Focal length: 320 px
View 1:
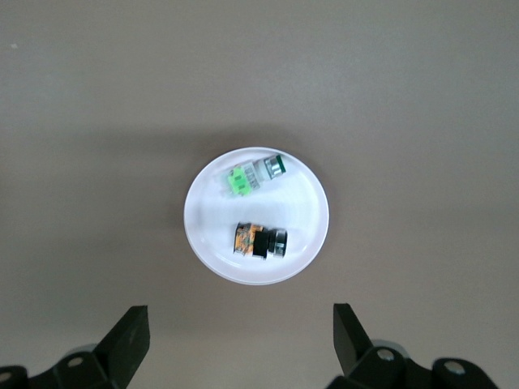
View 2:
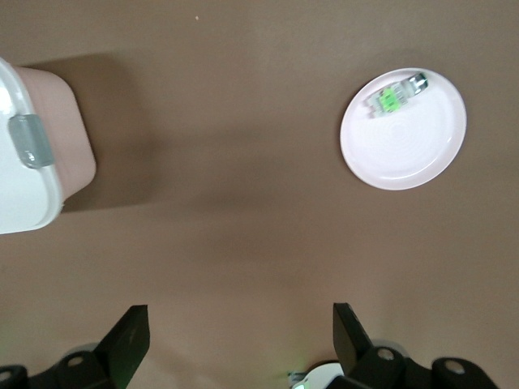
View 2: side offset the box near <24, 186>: 29.8 centimetres to the left.
